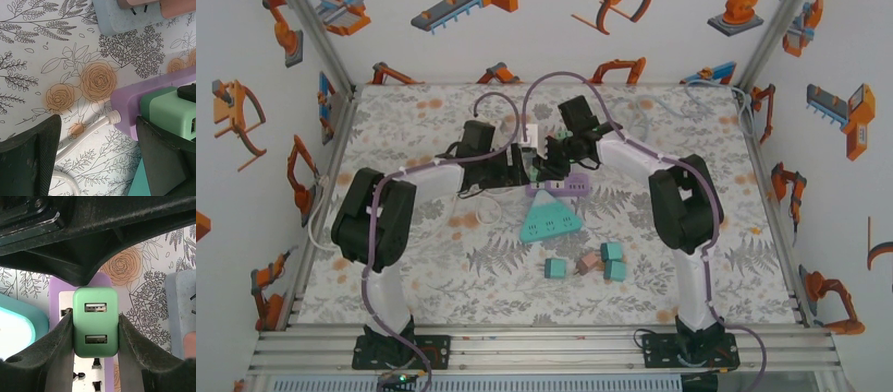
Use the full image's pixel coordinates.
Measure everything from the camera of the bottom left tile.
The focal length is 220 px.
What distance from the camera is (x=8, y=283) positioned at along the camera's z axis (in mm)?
195

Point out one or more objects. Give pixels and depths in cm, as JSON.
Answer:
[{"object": "purple power strip", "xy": [93, 382], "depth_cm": 17.6}, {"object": "green plug", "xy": [95, 325], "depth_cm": 12.6}, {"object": "grey-blue socket block", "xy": [184, 308], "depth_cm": 18.6}]

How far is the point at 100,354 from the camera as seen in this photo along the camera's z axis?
0.13 metres

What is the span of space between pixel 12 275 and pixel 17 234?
12.0 centimetres

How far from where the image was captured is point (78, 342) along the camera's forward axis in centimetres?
12.5

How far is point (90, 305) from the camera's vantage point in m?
0.12

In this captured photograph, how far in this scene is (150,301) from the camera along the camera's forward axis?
21.0cm

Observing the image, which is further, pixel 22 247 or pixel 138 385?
pixel 22 247

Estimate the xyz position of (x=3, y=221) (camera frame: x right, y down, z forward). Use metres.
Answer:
(-0.037, -0.028, 0.088)

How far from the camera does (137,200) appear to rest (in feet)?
0.22

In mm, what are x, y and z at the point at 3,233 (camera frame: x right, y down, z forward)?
(-36, -23, 86)

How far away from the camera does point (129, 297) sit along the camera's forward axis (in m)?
0.21

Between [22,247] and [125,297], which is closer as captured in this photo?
[22,247]

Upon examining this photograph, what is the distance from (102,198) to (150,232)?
0.02m

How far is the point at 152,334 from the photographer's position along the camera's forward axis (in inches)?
8.33

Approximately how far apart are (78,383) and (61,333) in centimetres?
8.5

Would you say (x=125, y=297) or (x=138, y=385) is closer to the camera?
(x=138, y=385)

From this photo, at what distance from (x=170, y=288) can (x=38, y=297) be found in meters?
0.12
